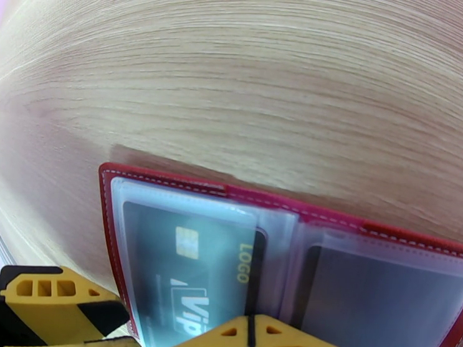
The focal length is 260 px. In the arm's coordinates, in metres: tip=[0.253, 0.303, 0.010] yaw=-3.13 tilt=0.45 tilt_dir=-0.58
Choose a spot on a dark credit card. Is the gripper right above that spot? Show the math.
Dark credit card: at (177, 268)
Going straight down, the gripper lands at: (261, 317)
Gap right in the image ≈ -0.028 m
Gap up in the image ≈ 0.022 m
Image right, in the arm's axes = (cos(yaw), sin(yaw)) = (cos(-3.13), sin(-3.13)) = (-1.000, -0.012)
Image up, in the arm's axes = (-sin(yaw), cos(yaw)) = (0.012, -1.000)
Move = gap right × image right + gap up × image up = -0.028 × (-1.000, -0.012) + 0.022 × (0.012, -1.000) = (0.028, -0.022) m
New position = tip + move = (0.253, 0.303) + (0.028, -0.022) = (0.281, 0.281) m
Distance to move = √(0.028² + (-0.022)²) = 0.036 m
Lined up (within 0.02 m)? 0.036 ≥ 0.02, so no
